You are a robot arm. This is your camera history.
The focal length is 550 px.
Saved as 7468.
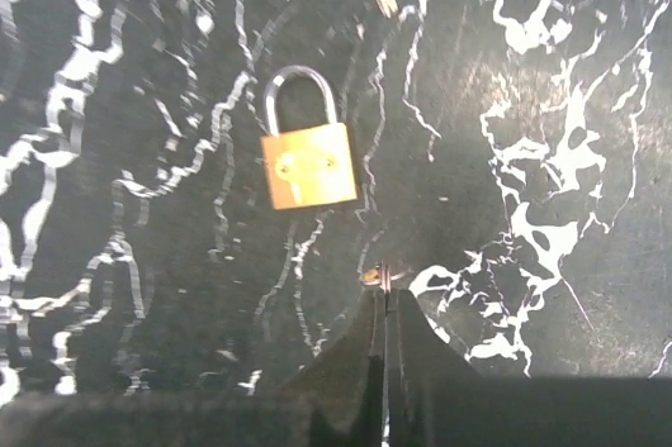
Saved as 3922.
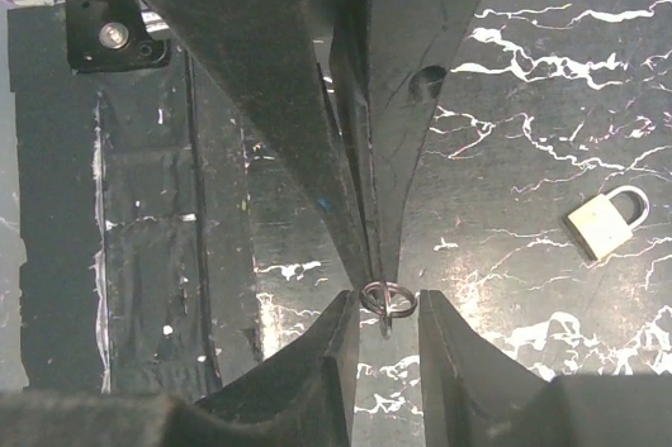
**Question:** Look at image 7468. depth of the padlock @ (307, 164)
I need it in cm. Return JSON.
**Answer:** {"value_cm": 22.4}

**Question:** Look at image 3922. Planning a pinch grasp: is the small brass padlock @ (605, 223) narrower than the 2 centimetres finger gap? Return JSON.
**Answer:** {"value": false}

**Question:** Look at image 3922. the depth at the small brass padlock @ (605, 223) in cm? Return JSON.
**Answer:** {"value_cm": 37.7}

